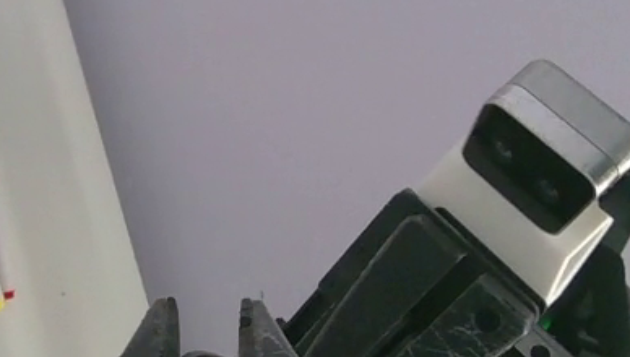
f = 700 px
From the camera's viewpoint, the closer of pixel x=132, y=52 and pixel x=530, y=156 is pixel x=530, y=156.
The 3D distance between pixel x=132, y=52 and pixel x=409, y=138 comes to 31.5 cm.
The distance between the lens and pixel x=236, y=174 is 75.0 cm.
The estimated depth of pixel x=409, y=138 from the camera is 73.3 cm.
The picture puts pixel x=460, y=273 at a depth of 23.0 cm.
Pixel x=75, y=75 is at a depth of 70.1 cm.
